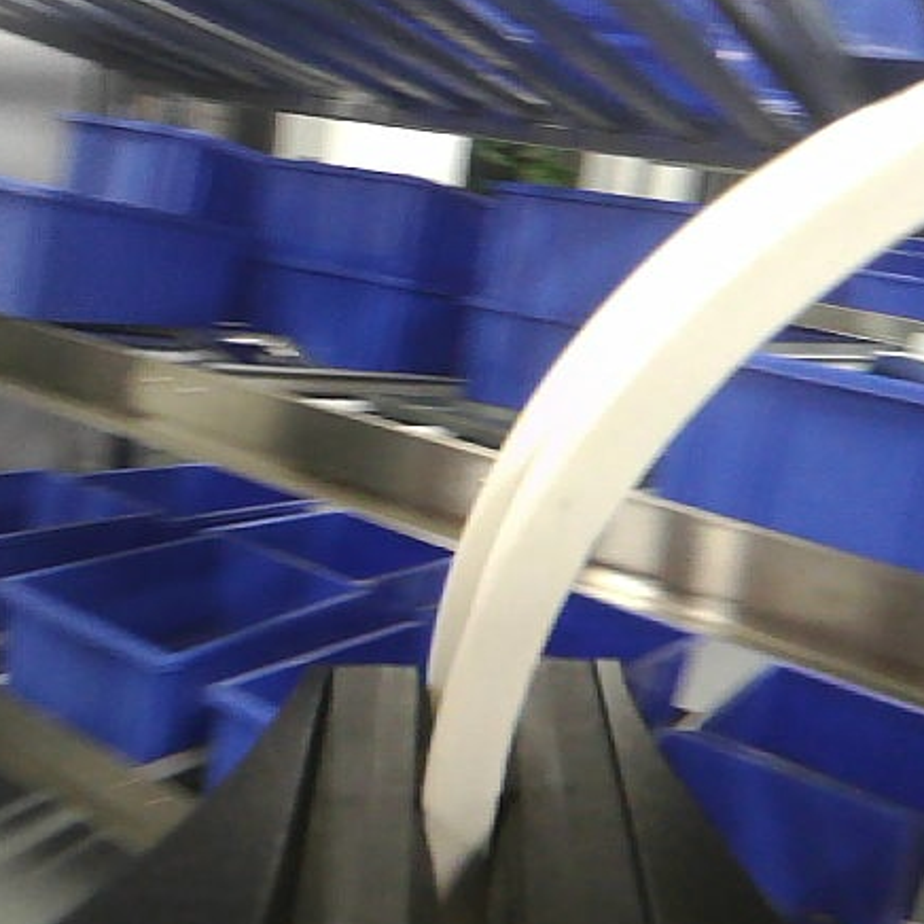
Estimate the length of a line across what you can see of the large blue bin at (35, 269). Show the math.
True size ≈ 17.3 cm
Endpoints: (26, 316), (53, 189)
Size in the image = sqrt((53 - 26)^2 + (316 - 189)^2) = 130 px
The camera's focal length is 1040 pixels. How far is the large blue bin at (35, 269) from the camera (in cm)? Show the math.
Depth = focal length * true size / size in the image = 1040 * 17.3 / 130 = 138.4 cm
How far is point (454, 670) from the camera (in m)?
0.09
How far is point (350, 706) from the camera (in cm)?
10.0
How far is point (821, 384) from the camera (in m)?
0.87
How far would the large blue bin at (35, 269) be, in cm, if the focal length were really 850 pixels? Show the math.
Depth = focal length * true size / size in the image = 850 * 17.3 / 130 = 113.1 cm
